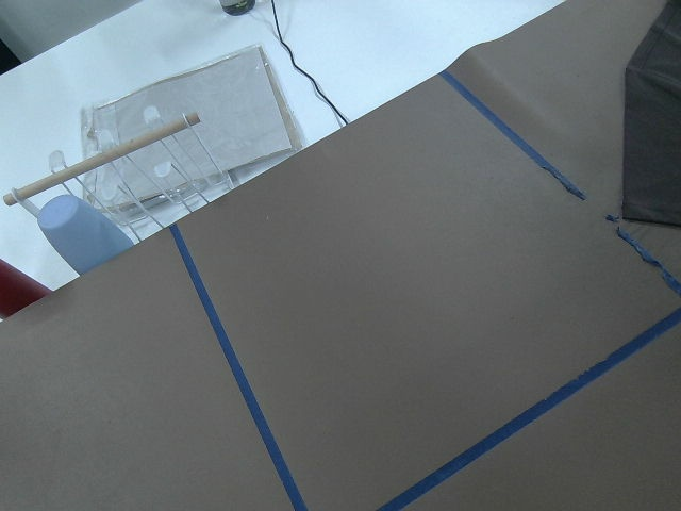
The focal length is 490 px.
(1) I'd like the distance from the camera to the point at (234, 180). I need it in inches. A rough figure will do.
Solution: 30 in
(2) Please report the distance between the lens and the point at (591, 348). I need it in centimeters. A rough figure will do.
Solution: 46 cm
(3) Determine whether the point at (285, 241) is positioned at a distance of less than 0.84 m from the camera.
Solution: yes
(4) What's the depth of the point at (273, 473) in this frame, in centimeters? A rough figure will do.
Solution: 45 cm
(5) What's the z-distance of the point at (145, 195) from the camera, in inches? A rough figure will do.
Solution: 29 in
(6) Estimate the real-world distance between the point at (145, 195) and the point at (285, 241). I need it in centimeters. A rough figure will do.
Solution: 28 cm
